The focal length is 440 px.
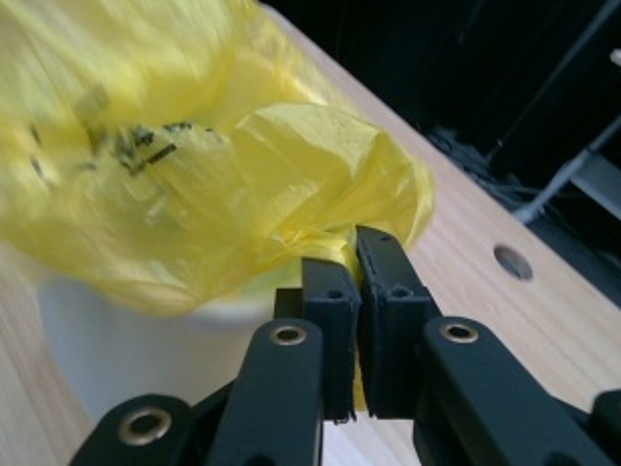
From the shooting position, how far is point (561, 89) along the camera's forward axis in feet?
5.930

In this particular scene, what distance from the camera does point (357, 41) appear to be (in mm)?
1539

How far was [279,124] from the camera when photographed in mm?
102

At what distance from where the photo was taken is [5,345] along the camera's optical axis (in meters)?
0.225

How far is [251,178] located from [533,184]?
7.203 ft

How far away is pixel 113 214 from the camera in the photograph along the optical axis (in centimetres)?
9.7

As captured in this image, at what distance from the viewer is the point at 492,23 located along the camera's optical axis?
1649 millimetres

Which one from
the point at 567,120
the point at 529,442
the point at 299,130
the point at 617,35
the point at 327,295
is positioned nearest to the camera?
the point at 529,442

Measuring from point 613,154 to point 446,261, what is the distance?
171.8 cm

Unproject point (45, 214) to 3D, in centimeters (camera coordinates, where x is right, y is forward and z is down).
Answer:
(-5.8, 9.6, -0.4)

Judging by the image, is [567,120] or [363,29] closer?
[363,29]

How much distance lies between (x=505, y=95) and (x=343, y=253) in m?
2.217

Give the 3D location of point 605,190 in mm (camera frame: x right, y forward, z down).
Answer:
(1175, 1733, -168)

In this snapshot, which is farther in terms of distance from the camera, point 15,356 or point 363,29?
point 363,29

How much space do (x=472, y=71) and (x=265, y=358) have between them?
2058 millimetres

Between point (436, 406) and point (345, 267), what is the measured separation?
33mm

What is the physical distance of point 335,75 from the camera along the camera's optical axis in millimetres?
611

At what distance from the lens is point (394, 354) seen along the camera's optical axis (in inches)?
3.09

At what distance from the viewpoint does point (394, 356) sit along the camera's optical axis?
78mm

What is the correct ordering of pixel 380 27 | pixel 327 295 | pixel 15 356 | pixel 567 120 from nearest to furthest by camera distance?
pixel 327 295, pixel 15 356, pixel 380 27, pixel 567 120

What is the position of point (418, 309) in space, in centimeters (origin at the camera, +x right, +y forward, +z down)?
(1.9, 7.7, 1.4)

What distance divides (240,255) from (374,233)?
33 millimetres

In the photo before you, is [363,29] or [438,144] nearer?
[363,29]
